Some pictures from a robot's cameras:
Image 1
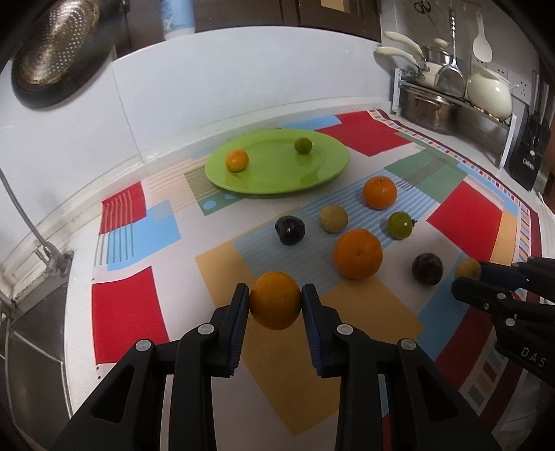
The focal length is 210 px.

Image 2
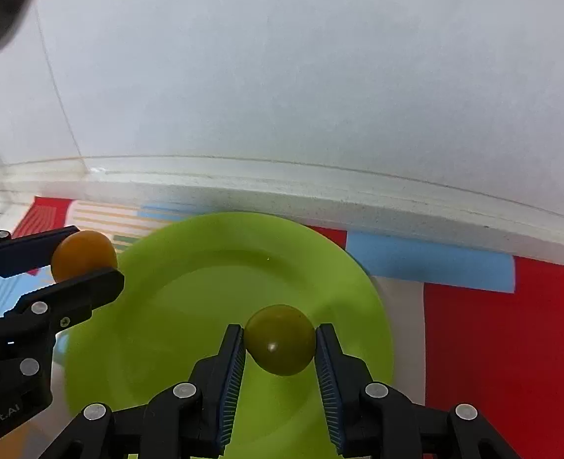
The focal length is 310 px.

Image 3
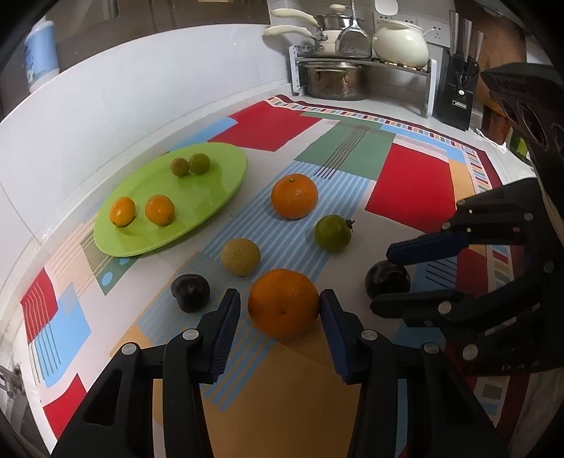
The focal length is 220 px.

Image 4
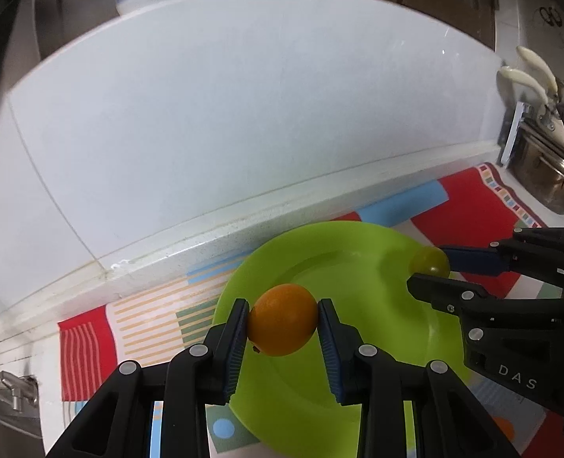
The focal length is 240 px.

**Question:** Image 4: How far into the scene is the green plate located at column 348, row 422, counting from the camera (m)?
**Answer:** 0.121 metres

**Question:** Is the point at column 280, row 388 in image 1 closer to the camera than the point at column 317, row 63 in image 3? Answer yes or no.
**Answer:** Yes

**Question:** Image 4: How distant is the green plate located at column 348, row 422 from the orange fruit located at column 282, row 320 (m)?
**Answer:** 0.108 metres

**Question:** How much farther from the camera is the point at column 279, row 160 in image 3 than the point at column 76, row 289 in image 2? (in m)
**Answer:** 0.167 metres

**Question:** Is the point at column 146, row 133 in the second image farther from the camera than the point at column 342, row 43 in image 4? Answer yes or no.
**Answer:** Yes

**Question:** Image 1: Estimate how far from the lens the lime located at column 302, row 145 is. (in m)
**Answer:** 0.317 metres

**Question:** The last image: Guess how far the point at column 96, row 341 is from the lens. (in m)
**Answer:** 0.174 metres

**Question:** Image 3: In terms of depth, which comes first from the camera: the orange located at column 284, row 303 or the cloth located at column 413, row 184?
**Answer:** The orange

